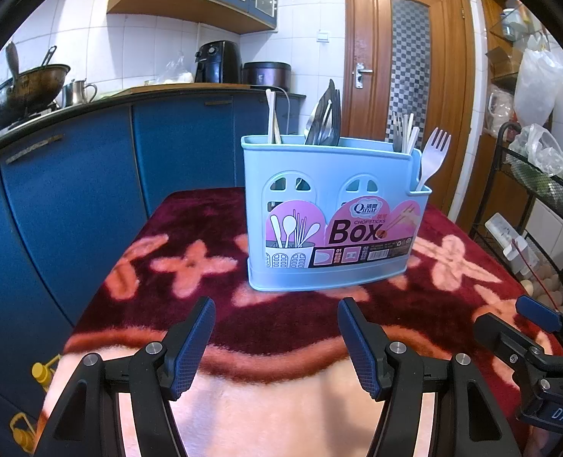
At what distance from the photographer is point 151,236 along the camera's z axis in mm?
306

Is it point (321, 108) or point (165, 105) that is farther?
point (165, 105)

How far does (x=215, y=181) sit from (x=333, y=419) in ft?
2.962

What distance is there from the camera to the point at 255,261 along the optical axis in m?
0.218

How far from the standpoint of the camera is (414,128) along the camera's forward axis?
8.91 inches

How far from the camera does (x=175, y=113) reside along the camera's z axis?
0.613 meters

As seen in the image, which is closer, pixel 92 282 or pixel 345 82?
pixel 92 282

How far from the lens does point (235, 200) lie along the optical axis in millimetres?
414

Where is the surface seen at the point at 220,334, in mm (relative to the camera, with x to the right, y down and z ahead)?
(-49, 85, 172)

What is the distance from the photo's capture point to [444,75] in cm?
95.9

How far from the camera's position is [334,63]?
123.7 centimetres

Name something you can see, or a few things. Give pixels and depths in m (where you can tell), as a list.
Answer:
- wok [24,93]
- dark red flowered blanket [192,283]: 0.229 m
- light blue utensil holder [337,222]: 0.198 m
- wooden door [409,63]: 1.027 m
- pale plastic fork [432,156]: 0.216 m

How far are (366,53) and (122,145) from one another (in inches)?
56.18

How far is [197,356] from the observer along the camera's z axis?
3.22 inches

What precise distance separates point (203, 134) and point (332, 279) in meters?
0.731

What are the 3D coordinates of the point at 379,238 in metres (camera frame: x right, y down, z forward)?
(0.097, 0.009, 0.217)

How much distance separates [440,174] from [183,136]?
148.7 cm

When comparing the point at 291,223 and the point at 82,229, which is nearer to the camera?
the point at 291,223
